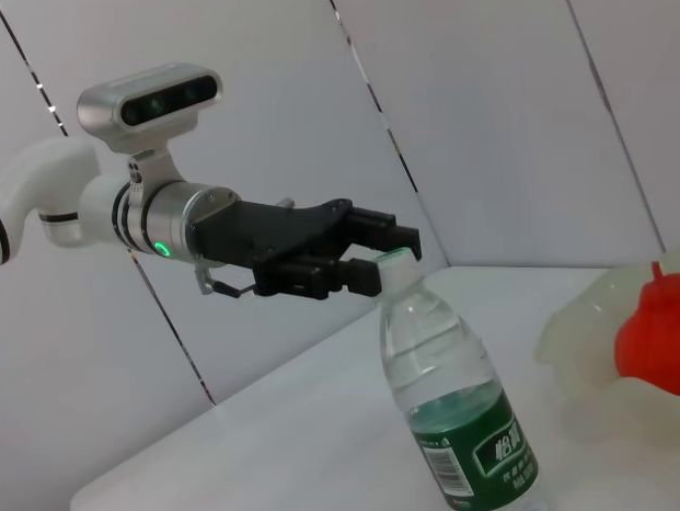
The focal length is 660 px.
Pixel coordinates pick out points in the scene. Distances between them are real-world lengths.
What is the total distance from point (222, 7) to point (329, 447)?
587 mm

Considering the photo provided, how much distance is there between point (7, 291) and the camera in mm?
812

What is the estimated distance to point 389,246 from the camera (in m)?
0.382

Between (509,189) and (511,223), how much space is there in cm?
4.9

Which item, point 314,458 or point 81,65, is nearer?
point 314,458

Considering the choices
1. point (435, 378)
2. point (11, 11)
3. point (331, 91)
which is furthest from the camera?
point (331, 91)

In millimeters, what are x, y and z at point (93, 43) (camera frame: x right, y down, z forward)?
(-303, -261, 827)

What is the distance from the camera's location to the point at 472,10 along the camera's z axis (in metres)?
0.702

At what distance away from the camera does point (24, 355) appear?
822mm

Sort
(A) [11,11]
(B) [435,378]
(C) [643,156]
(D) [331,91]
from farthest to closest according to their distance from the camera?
(D) [331,91], (A) [11,11], (C) [643,156], (B) [435,378]

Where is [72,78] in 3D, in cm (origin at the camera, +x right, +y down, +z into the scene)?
(-32.6, -21.6, 82.1)

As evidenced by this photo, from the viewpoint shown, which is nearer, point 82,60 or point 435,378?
point 435,378

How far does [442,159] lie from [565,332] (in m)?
0.424

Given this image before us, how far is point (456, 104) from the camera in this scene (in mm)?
802

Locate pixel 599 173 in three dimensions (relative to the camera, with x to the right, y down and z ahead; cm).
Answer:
(25.7, -8.1, 65.8)

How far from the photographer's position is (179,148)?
0.870 metres

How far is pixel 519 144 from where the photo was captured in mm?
737

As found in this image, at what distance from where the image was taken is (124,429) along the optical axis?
0.865 m

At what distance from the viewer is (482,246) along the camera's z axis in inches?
35.63

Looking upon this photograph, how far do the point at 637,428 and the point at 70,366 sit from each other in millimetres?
670

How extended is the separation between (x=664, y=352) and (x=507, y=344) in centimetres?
23.5

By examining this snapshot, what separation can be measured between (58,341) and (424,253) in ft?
1.696

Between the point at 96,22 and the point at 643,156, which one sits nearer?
the point at 643,156
